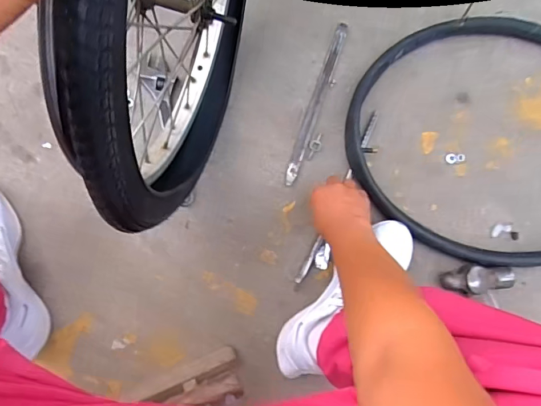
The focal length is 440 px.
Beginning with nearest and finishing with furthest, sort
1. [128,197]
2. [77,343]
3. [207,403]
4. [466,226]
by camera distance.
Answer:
[128,197] < [207,403] < [77,343] < [466,226]

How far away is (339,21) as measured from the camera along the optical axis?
721 mm

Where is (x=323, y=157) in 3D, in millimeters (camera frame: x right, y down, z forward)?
(85, -72, 694)

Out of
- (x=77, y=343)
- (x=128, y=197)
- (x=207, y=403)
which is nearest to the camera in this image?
(x=128, y=197)

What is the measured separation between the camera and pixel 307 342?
584 mm

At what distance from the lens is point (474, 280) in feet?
2.152

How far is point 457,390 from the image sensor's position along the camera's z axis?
26.6 cm

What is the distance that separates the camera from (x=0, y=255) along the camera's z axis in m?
0.572

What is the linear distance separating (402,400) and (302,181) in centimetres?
44.1

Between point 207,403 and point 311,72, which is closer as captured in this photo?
point 207,403

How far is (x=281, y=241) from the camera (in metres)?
0.680

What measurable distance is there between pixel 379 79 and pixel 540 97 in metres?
0.278

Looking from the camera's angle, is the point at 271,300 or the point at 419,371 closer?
the point at 419,371

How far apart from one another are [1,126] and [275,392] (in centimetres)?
57.4

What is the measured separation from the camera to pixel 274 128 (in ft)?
2.292

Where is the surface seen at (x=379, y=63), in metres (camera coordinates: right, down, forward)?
(0.171, -0.220, 0.690)

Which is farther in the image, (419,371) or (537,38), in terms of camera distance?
(537,38)

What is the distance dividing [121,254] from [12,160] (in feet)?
0.717

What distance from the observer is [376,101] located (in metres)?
0.706

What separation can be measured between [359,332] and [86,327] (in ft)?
1.460

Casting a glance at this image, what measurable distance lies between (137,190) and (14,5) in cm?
18.9

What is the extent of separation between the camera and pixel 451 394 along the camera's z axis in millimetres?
264

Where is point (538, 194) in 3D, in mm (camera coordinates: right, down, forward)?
(427, -13, 697)
